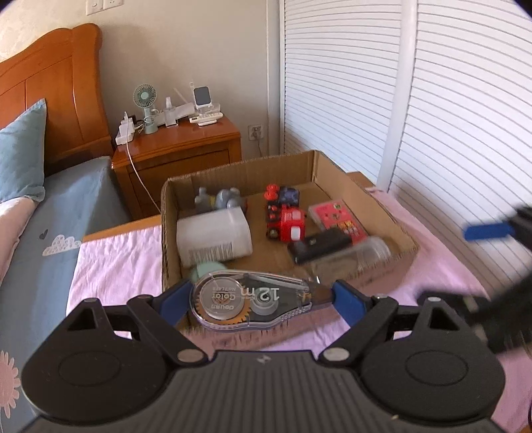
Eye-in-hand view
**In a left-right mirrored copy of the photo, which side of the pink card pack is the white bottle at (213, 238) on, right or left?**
Right

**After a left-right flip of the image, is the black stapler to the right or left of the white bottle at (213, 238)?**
Left

